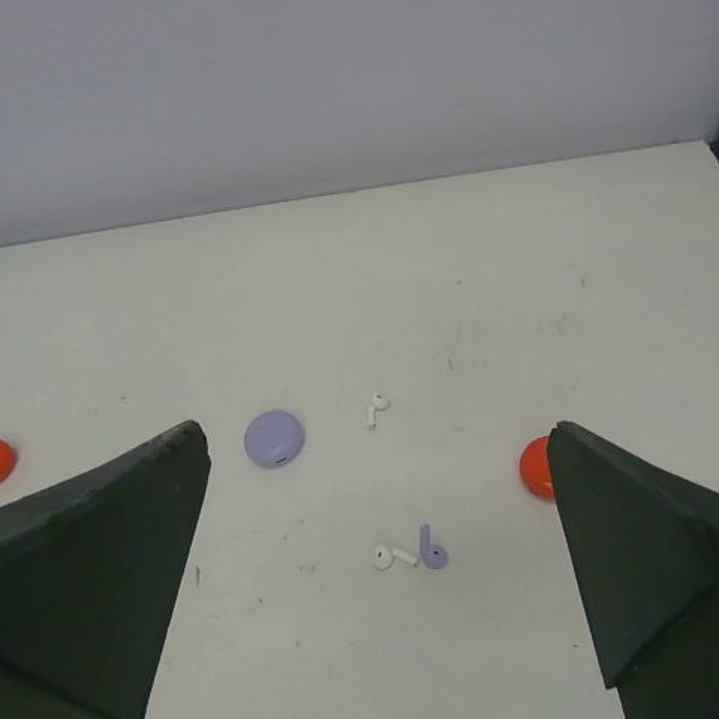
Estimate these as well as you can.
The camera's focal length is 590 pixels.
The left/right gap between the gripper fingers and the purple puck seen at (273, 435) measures 4 in left.
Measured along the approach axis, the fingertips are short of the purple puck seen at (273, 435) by 7 in.
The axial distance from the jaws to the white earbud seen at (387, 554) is 3 in.
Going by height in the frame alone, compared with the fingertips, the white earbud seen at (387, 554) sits lower.
